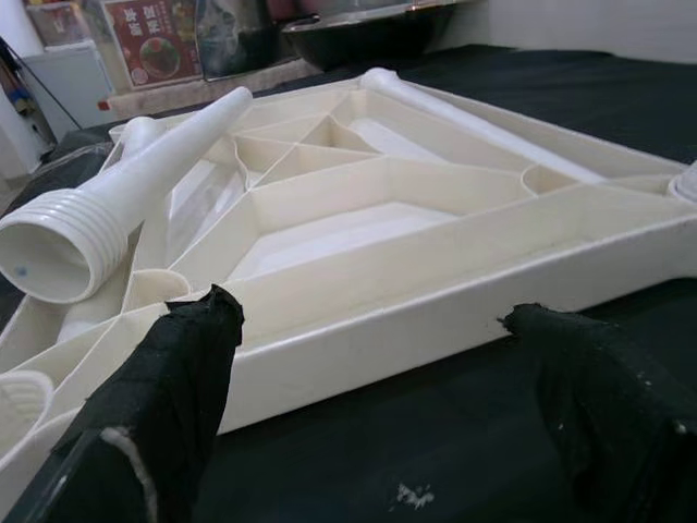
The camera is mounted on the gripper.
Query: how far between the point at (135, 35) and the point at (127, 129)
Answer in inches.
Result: roughly 28.2 in
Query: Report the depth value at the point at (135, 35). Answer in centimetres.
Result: roughly 97.3 cm
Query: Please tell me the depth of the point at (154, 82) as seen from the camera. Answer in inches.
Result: roughly 40.2 in
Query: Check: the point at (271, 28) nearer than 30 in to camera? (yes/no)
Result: no
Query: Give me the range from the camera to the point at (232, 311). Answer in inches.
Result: roughly 3.8 in
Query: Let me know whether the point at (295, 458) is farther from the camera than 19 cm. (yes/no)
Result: no
